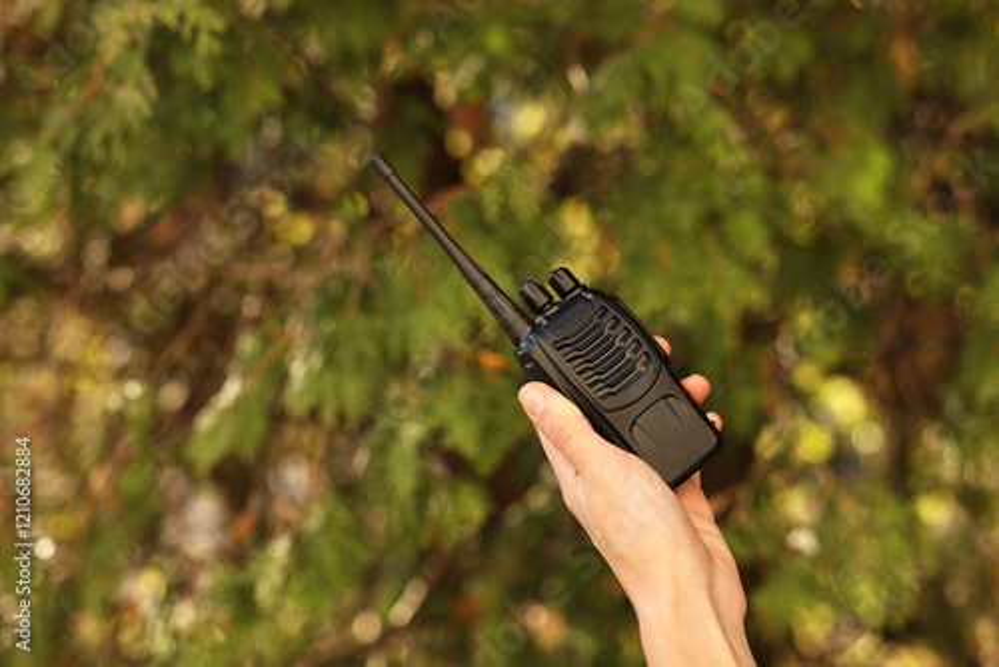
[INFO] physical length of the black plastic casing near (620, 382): 11.0 cm.
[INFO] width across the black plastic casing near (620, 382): 5.1 cm.
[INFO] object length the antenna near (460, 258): 11.9 cm.
